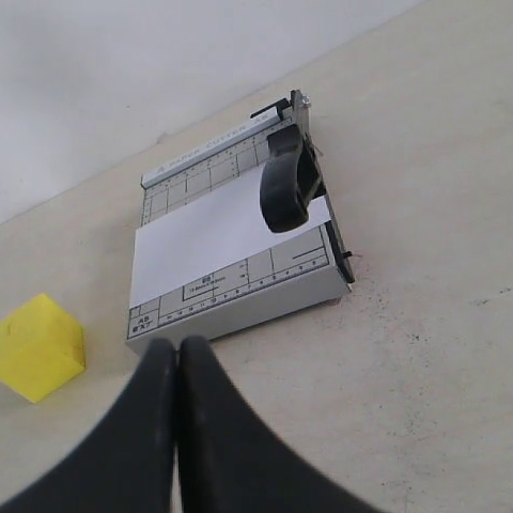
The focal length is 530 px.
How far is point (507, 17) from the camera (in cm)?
48.8
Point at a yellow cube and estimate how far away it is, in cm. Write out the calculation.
Pixel: (37, 346)
Opposite edges: (12, 313), (60, 385)
Size in pixels = √((60 − 12)² + (385 − 313)²) = 87 px
True size ≈ 8.2 cm
Distance from the camera = focal length × true size ÷ size in pixels = 530 × 8.2 ÷ 87 = 50.0 cm
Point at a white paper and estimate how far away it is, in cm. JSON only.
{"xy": [220, 229], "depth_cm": 45.2}
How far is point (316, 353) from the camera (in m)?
0.36
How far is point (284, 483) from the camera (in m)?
0.07
